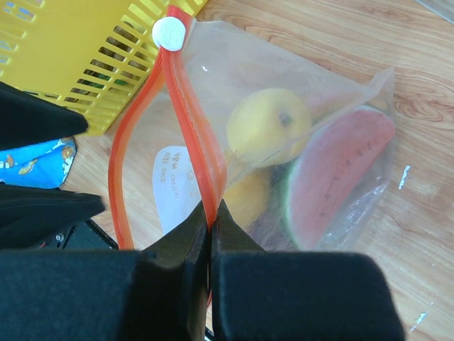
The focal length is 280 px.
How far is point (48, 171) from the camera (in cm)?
50.0
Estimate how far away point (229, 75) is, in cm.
36.9
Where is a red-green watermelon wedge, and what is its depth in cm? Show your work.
Position in the image: (339, 153)
Opposite edges: (286, 228), (372, 108)
Apparent span = √((372 - 286)² + (228 - 108)²) = 148 px
Physical span ≈ 16.3 cm
Depth = focal length × physical span / apparent span = 280 × 16.3 / 148 = 30.8 cm
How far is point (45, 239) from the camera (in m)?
0.155
